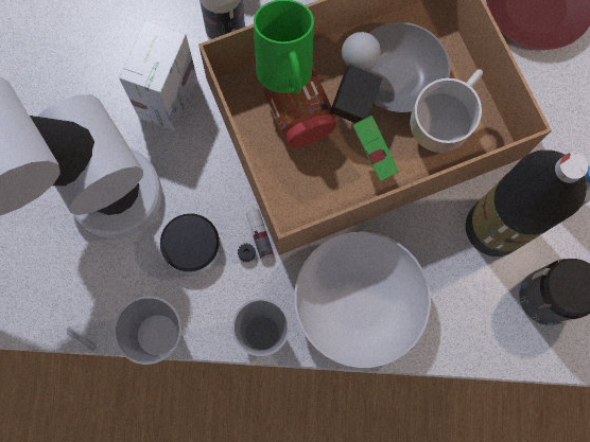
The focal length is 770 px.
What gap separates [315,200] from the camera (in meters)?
1.138

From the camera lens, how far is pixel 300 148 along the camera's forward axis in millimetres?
1155

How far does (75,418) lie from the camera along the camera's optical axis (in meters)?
1.930

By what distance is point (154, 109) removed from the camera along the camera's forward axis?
43.07 inches

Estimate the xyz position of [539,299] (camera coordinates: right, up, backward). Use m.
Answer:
(0.326, -0.105, -1.030)

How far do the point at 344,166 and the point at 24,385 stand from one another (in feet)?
3.973

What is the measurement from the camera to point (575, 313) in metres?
0.995

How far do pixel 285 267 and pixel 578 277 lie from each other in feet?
1.307

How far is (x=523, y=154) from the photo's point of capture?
1.131m

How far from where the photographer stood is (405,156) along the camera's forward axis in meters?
1.156

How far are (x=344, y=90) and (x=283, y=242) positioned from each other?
0.233m

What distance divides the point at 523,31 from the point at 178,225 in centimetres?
61.7

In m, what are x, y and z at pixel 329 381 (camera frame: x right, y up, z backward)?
(0.088, -0.409, -1.964)

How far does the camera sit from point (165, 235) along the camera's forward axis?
108.8 cm

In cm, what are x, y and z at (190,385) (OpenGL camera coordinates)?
(-26.7, -42.0, -195.4)

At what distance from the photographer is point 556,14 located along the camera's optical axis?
1213 millimetres

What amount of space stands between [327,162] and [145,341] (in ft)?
1.226
